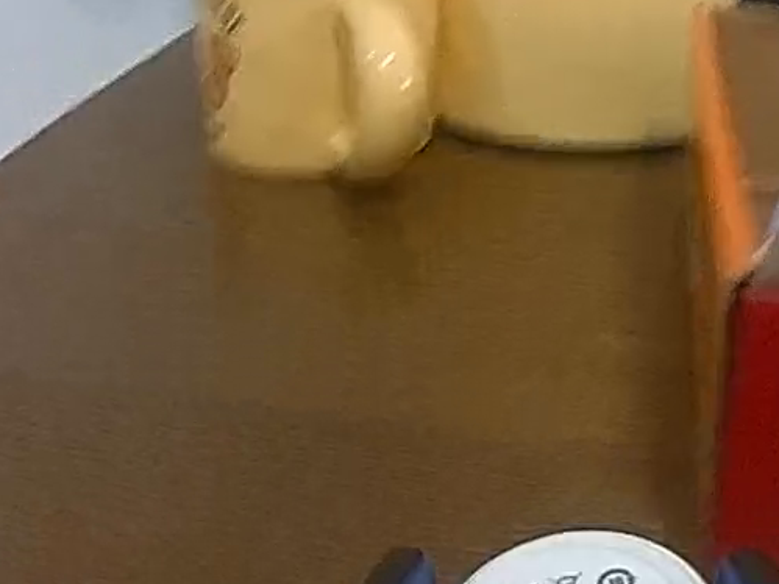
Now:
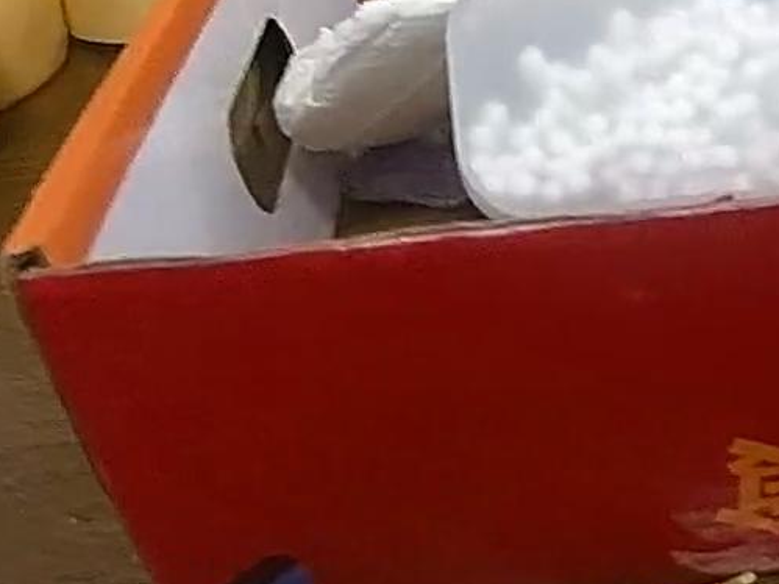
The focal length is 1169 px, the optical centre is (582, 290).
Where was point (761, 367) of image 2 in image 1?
out of view
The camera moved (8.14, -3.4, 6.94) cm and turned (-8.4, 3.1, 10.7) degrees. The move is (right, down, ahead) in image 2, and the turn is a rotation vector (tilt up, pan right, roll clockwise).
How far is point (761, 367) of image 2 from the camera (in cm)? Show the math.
Same point in image 1: out of view, so can't triangulate
Estimated depth ~ 14.6 cm
